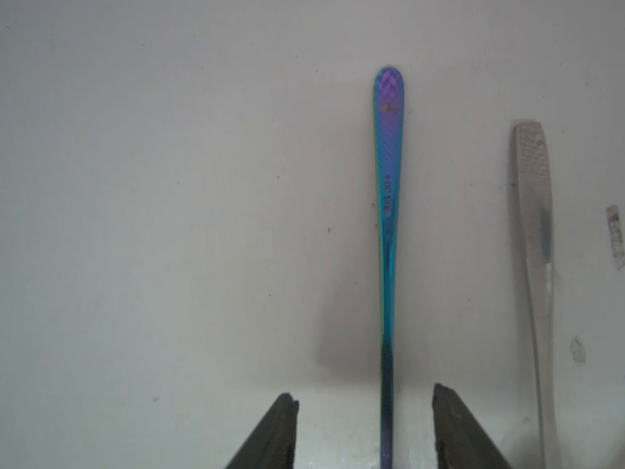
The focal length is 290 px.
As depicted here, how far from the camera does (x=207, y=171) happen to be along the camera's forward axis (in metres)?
0.14

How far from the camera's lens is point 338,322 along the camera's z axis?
118 millimetres

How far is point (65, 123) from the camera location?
5.97 inches

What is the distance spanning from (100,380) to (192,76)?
0.14 m

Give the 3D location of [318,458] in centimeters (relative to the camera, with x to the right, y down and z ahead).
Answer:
(0.3, 8.6, 11.8)

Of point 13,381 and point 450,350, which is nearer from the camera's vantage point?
point 450,350

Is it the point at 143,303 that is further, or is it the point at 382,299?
the point at 143,303

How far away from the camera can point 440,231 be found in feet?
0.36

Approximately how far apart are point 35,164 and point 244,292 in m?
0.12

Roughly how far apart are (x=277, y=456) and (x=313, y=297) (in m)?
0.05

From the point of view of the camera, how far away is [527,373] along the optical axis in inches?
3.97

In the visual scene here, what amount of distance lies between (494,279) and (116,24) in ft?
0.66

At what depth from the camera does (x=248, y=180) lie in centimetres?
13.0

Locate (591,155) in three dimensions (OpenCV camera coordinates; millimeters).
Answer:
(108, -29, 99)

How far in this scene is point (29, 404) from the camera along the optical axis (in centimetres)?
14.9

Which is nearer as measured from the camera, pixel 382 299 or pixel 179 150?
pixel 382 299

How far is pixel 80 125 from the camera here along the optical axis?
0.15 m

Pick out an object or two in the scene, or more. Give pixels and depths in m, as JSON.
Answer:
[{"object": "silver spoon", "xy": [534, 237], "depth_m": 0.102}]
